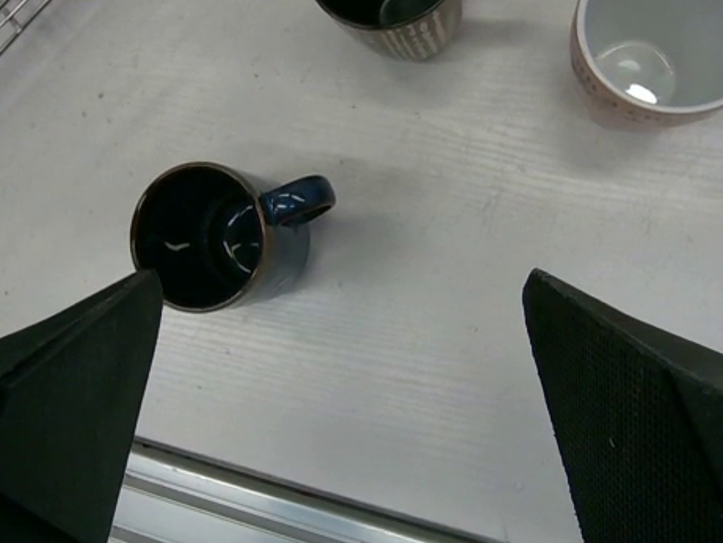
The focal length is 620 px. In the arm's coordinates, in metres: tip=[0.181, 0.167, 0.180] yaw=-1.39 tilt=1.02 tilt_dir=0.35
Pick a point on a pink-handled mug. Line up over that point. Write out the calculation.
Pink-handled mug: pixel (681, 22)
Where the gripper would land: (430, 272)
Gap right in the picture ≈ 0.111 m
Gap up in the picture ≈ 0.102 m
Picture right, in the arm's axes = (cos(yaw), sin(yaw)) = (cos(-1.39), sin(-1.39)) = (0.180, -0.984)
Picture up, in the arm's axes = (-sin(yaw), cos(yaw)) = (0.984, 0.180)
Move = gap right * picture right + gap up * picture up = 0.111 * (0.180, -0.984) + 0.102 * (0.984, 0.180) = (0.120, -0.091) m
Target = tip + move = (0.181, 0.167) + (0.120, -0.091) = (0.301, 0.076) m
Length of the move = sqrt(0.120^2 + (-0.091)^2) = 0.151 m
Lined up already (within 0.02 m)? 0.151 >= 0.02, so no
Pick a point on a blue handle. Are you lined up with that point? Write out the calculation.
Blue handle: pixel (298, 200)
Where the gripper would land: (430, 272)
Gap right in the picture ≈ -0.044 m
Gap up in the picture ≈ 0.029 m
Picture right, in the arm's axes = (cos(yaw), sin(yaw)) = (cos(-1.39), sin(-1.39)) = (0.180, -0.984)
Picture up, in the arm's axes = (-sin(yaw), cos(yaw)) = (0.984, 0.180)
Move = gap right * picture right + gap up * picture up = -0.044 * (0.180, -0.984) + 0.029 * (0.984, 0.180) = (0.021, 0.049) m
Target = tip + move = (0.181, 0.167) + (0.021, 0.049) = (0.202, 0.216) m
Length of the move = sqrt(0.021^2 + 0.049^2) = 0.053 m
Lined up (within 0.02 m)? 0.053 >= 0.02, so no
